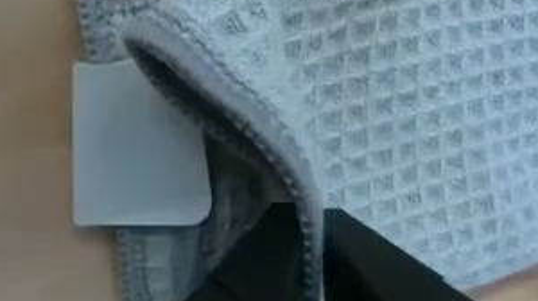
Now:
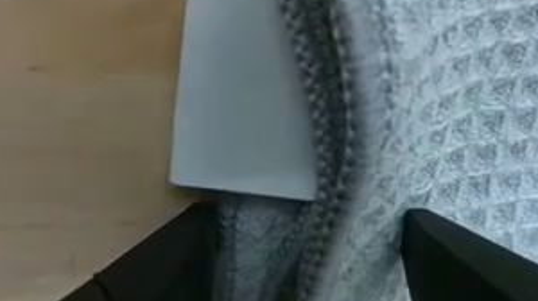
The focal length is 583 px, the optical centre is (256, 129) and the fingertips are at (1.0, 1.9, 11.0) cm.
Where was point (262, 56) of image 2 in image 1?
[139, 118]
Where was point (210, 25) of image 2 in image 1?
[92, 102]
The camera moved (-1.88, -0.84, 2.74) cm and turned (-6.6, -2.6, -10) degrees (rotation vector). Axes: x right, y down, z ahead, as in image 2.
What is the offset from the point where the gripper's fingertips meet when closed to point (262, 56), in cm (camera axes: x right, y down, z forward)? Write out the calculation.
Same point in image 1: (139, 118)
Lens distortion: small
Without the rotation = (139, 118) rotated by (6.6, 2.6, 10) degrees = (175, 33)
Shift in x = 175 − 262 = -87 px
Pixels from centre = 175 − 256 = -81 px
Depth = (focal length × move right − pixels from centre × move ahead) ÷ shift = (583 × (-1.88) − (-81) × 2.74) ÷ (-87) = (-1096.04 − (-221.94)) ÷ (-87) = -874.1 ÷ (-87) = 10.0 cm
Right of the camera = (x − centre x) × depth ÷ focal length = (262 − 256) × 10.0 ÷ 583 = 0.1 cm
Down from the camera = (y − centre y) × depth ÷ focal length = (56 − 129) × 10.0 ÷ 583 = -1.3 cm
From the fingertips = (right, down, depth) − fingertips = (0.1, -1.3, 10.0) − (1.0, 1.9, 11.0) = (-0.9, -3.2, -1.0) cm
Is that point where the fingertips would close? no
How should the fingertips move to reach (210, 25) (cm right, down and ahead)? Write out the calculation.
Same point in image 1: (92, 102)
Lens distortion: small
Without the rotation = (92, 102) rotated by (6.6, 2.6, 10) degrees = (131, 9)
Shift in x = 131 − 210 = -79 px
Pixels from centre = 131 − 256 = -125 px
Depth = (focal length × move right − pixels from centre × move ahead) ÷ shift = (583 × (-1.88) − (-125) × 2.74) ÷ (-79) = (-1096.04 − (-342.5)) ÷ (-79) = -753.54 ÷ (-79) = 9.5 cm
Right of the camera = (x − centre x) × depth ÷ focal length = (210 − 256) × 9.5 ÷ 583 = -0.7 cm
Down from the camera = (y − centre y) × depth ÷ focal length = (25 − 129) × 9.5 ÷ 583 = -1.7 cm
From the fingertips = (right, down, depth) − fingertips = (-0.7, -1.7, 9.5) − (1.0, 1.9, 11.0) = (-1.7, -3.6, -1.5) cm
Is that point where the fingertips would close? no
